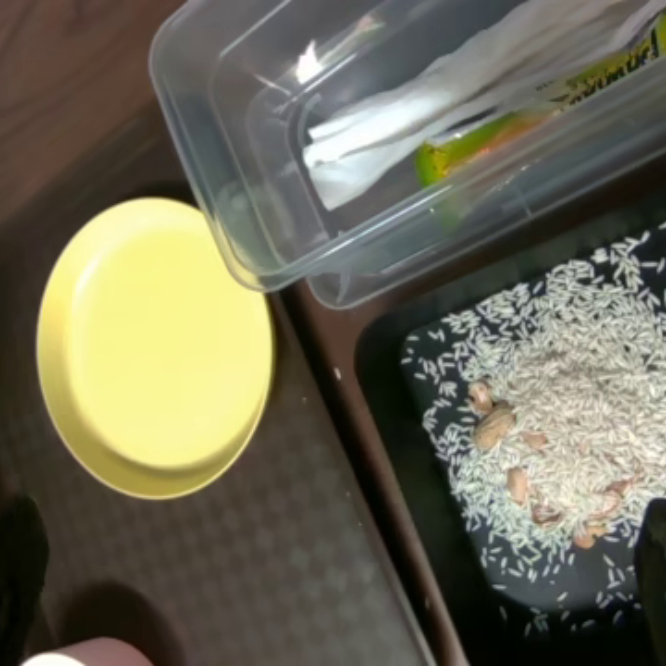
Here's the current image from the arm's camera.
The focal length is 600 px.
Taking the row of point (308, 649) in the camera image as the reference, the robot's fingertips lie above it.
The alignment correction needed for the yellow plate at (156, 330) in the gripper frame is 115 mm left and 89 mm down.
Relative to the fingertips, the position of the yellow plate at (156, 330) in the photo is higher.
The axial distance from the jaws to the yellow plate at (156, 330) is 278 mm.
